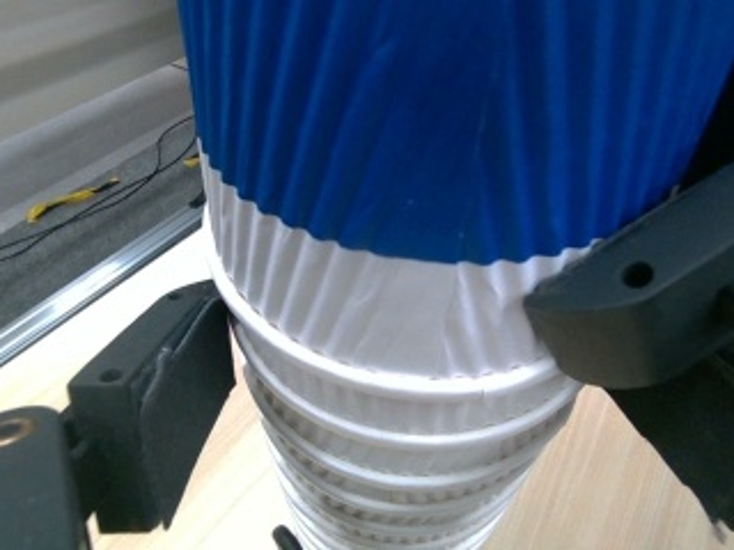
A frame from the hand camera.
Which object lies further away from the lens, the spot at pixel <324, 262> or the spot at pixel <97, 202>?
The spot at pixel <97, 202>
Which is at a greater distance from the camera, the spot at pixel <689, 354> or the spot at pixel <106, 244>?
The spot at pixel <106, 244>
What's the length of the vector from the spot at pixel <647, 283> to the spot at pixel <97, 202>? No need to be exact.
68in
What's the camera's distance to the cup at <457, 147>? No need to be exact.
2in
